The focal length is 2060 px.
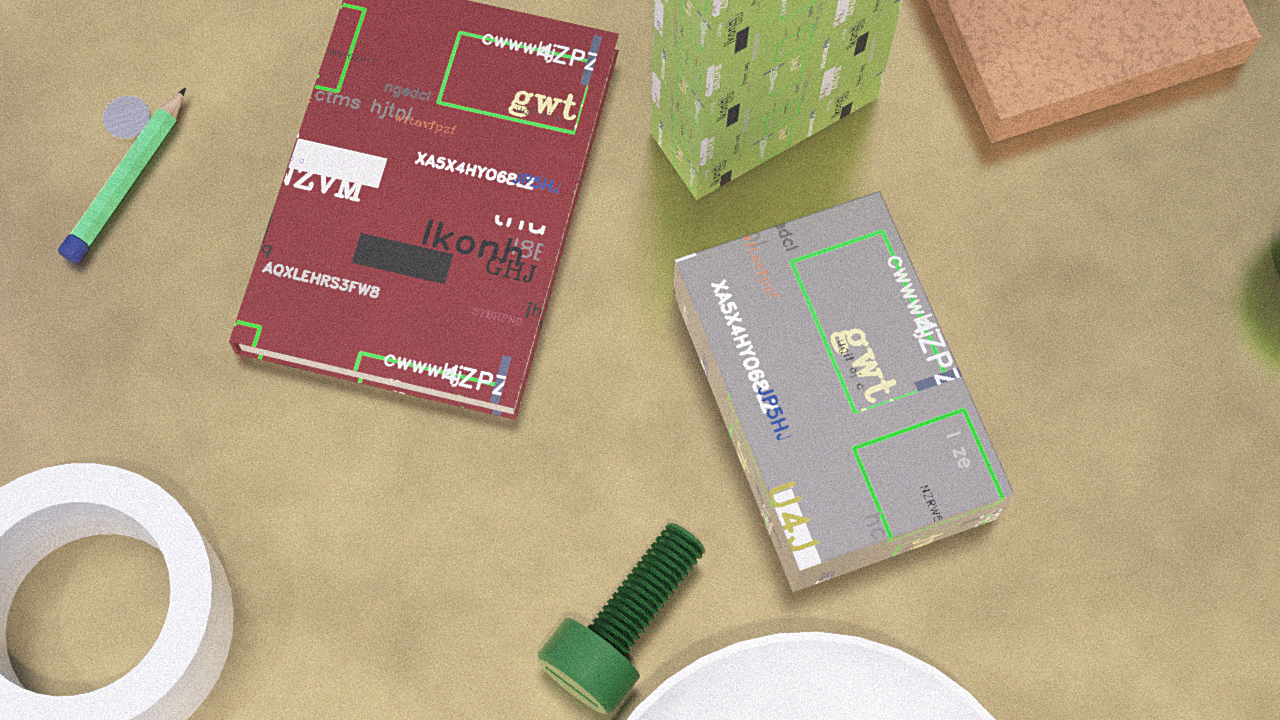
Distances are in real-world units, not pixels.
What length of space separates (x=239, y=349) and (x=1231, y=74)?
0.45m

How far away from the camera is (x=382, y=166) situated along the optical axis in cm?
88.4

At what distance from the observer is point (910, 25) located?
92.8 centimetres

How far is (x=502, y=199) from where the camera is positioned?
2.884 ft

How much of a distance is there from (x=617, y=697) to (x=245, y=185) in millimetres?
282

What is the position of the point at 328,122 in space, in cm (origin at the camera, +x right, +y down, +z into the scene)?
(-13.5, -10.3, 89.1)

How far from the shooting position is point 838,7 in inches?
31.62

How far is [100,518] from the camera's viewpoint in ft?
2.69

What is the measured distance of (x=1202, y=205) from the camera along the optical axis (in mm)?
899

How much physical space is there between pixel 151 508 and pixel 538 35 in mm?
270

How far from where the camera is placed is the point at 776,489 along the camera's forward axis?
81.3 centimetres

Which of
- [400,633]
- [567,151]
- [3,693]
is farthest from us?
[567,151]

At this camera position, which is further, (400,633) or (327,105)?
(327,105)

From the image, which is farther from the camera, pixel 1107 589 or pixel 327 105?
pixel 327 105

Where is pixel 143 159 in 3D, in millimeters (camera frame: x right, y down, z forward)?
(-215, -87, 893)

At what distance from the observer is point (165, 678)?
775 mm

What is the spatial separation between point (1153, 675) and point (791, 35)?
0.29 metres
